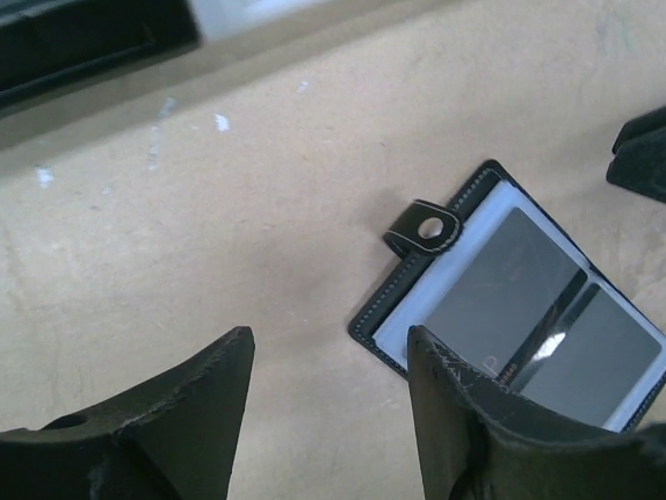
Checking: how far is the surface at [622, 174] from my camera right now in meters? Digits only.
0.131
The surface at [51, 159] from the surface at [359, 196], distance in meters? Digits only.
0.123
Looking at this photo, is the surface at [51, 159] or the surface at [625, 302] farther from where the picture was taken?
surface at [625, 302]
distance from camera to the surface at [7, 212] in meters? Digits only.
0.179
